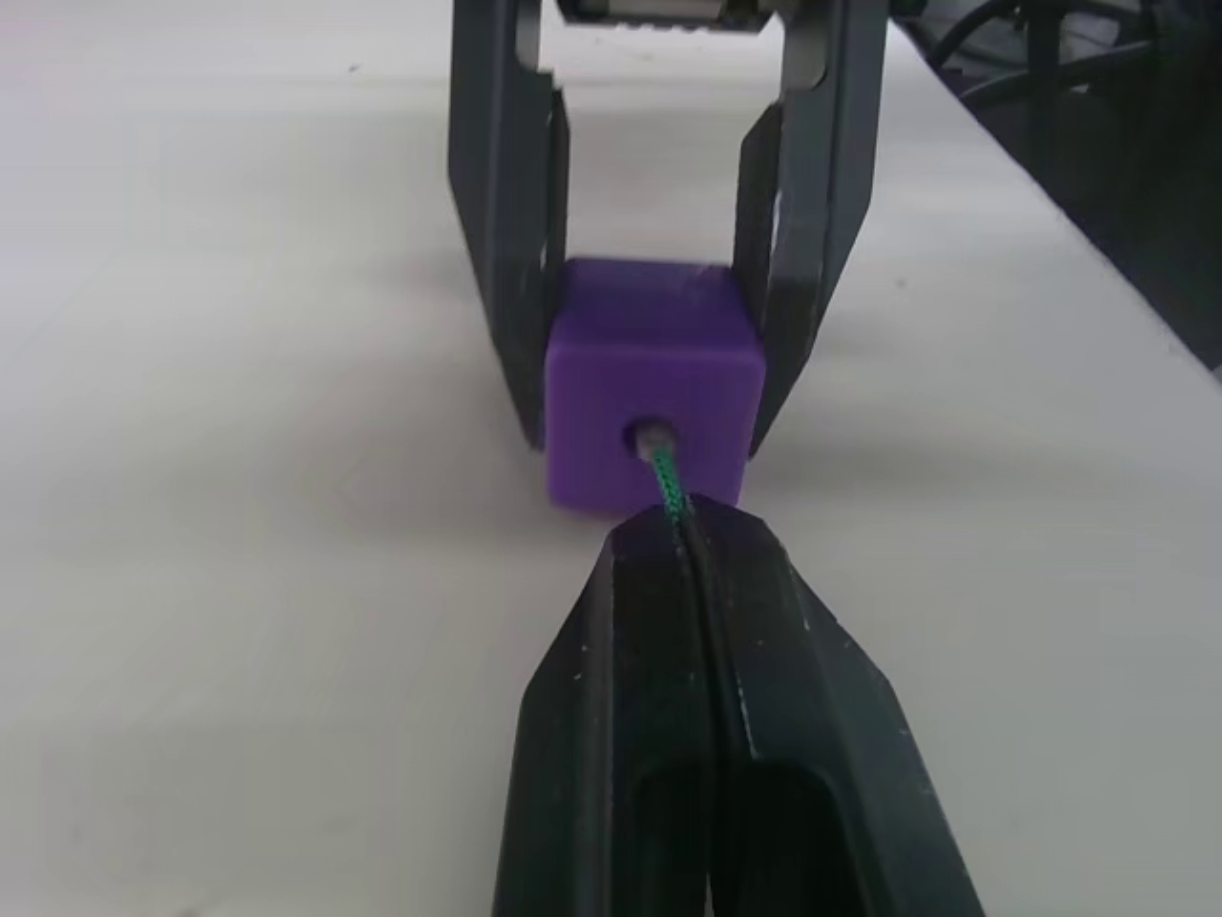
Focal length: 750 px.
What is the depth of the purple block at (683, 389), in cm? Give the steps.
Actual size ≈ 2.9 cm
Opposite edges: (546, 384), (758, 392)
Apparent size = √((758 − 546)² + (392 − 384)²) = 212 px
Distance = focal length × actual size ÷ apparent size = 750 × 2.9 ÷ 212 = 10.3 cm
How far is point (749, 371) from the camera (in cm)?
10.0
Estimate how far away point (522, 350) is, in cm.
10.6
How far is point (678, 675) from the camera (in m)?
0.061
